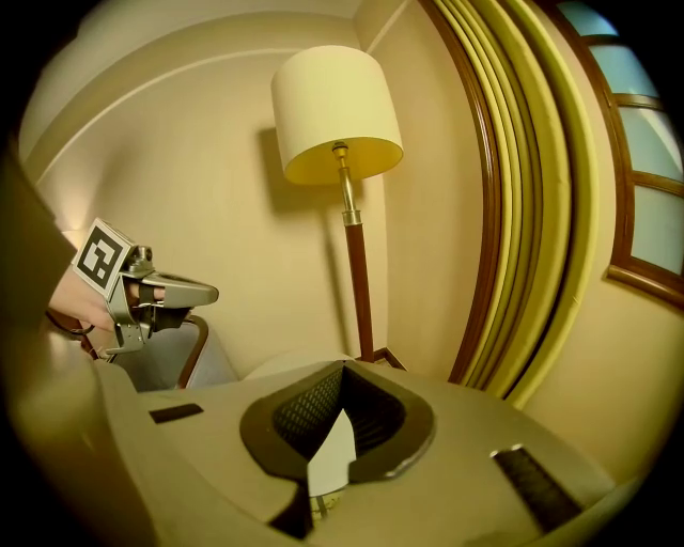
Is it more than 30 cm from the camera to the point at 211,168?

yes

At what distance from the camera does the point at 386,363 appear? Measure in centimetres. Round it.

114 cm

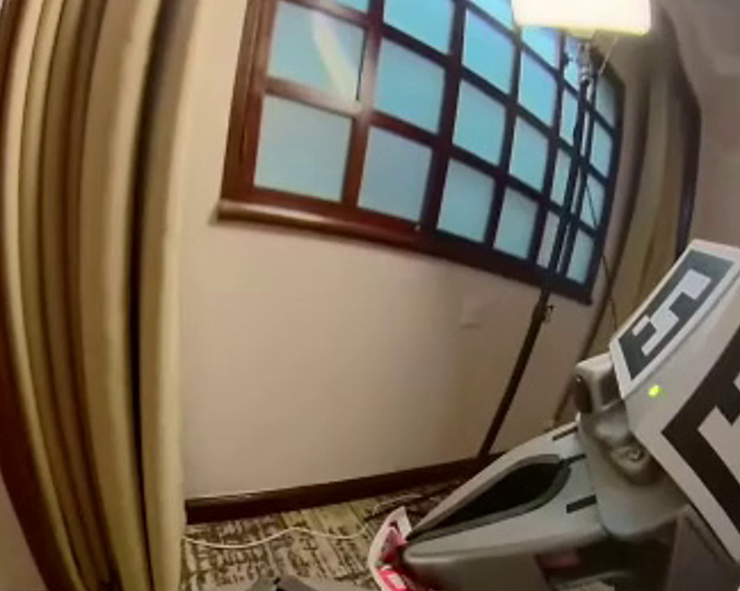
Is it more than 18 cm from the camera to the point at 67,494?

yes

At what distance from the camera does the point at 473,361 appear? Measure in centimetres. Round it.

134 cm

